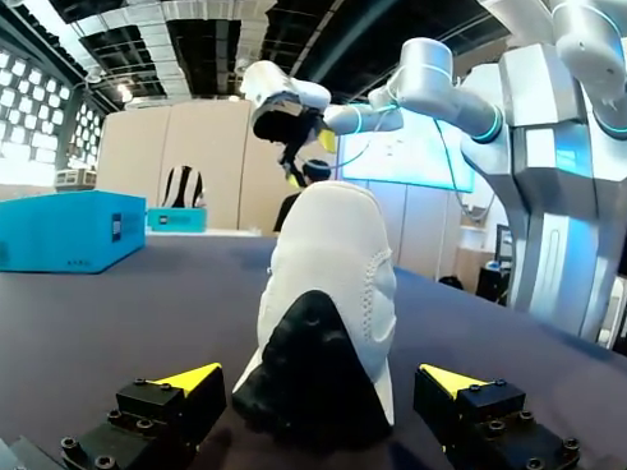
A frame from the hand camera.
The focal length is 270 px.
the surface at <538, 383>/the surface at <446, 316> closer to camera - the surface at <538, 383>
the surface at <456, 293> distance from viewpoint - 424mm
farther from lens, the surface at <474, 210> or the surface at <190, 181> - the surface at <474, 210>
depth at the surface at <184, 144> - 2158mm
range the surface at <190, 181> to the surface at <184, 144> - 702mm
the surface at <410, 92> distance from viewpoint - 488mm
